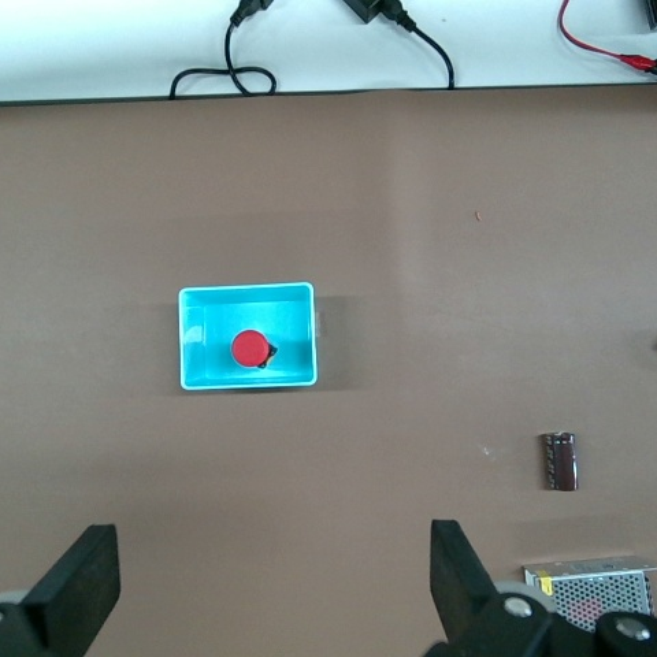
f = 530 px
Q: Say how far the tool tip is from the red cap. A rough figure will do.
A: 0.39 metres
